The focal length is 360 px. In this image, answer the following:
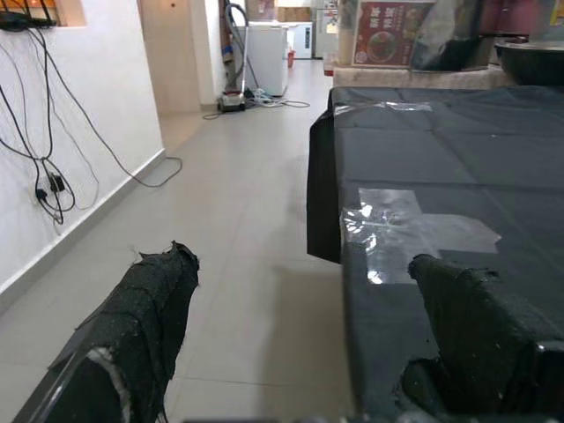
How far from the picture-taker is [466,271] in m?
0.08

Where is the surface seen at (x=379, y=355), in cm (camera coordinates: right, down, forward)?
(5.6, 8.5, 21.2)

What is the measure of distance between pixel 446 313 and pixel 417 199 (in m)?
0.30

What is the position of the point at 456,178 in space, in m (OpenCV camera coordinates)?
(0.197, -0.037, 0.412)

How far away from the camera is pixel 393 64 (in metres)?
1.17

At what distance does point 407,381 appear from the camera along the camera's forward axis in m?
0.09

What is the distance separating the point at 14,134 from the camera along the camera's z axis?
46.69 inches

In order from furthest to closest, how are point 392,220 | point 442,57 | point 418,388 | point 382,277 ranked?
point 442,57 > point 392,220 > point 382,277 > point 418,388

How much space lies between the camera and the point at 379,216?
347 millimetres

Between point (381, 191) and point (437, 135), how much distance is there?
0.22 metres

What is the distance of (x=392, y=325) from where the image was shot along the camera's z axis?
0.23m

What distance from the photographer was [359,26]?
1.13m

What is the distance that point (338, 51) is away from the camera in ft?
3.96

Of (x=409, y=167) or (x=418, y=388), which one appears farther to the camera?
(x=409, y=167)

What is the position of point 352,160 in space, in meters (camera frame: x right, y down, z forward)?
(0.087, -0.064, 0.462)

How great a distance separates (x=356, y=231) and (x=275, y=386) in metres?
0.74

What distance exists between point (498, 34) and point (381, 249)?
1.18m

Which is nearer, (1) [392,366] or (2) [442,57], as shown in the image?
(1) [392,366]

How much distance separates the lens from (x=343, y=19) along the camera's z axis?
1.16 metres

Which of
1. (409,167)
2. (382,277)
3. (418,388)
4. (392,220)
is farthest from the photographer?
(409,167)

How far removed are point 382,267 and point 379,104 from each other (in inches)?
19.86

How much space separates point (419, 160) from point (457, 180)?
65 mm
